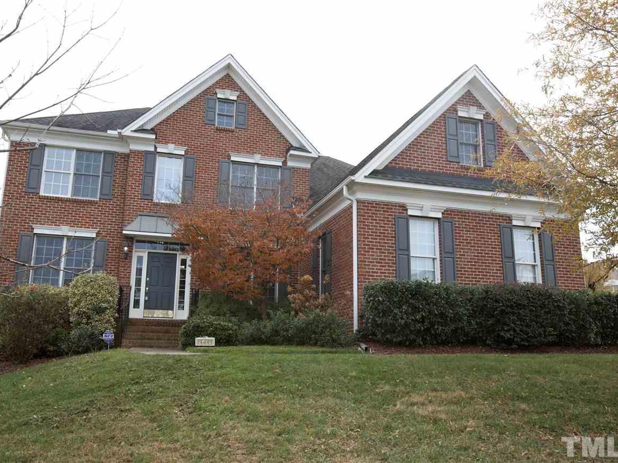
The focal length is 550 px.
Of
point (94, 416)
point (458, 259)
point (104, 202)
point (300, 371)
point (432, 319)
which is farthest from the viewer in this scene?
point (104, 202)

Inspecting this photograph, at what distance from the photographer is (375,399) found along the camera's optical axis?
7.53 m

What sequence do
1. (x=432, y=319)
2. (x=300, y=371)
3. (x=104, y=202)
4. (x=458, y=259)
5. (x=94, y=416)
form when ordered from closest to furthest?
1. (x=94, y=416)
2. (x=300, y=371)
3. (x=432, y=319)
4. (x=458, y=259)
5. (x=104, y=202)

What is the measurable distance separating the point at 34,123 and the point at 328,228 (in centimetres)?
946

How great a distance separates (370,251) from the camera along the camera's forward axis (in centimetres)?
1316

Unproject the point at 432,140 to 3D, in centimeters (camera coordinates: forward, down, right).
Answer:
(1474, -245, 334)

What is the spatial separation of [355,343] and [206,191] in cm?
763

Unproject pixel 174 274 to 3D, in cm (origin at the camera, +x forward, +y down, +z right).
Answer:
(1653, 130, -408)

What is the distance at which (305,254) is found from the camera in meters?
14.3

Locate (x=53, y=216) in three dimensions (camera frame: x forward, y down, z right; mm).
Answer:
(16194, -441, -7598)

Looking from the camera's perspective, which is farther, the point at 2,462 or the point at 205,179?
the point at 205,179

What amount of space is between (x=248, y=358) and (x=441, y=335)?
4.47m

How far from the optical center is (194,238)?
1351 cm

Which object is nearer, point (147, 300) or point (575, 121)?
point (575, 121)

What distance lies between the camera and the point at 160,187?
662 inches

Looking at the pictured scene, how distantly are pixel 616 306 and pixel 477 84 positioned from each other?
6817mm

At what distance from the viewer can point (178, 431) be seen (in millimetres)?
6559

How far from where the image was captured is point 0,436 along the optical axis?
22.2 ft

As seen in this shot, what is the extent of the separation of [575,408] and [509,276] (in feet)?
23.8

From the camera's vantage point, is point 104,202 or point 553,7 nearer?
point 553,7

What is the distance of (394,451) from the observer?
591 cm

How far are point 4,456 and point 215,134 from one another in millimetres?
12894

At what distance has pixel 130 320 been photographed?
1528cm
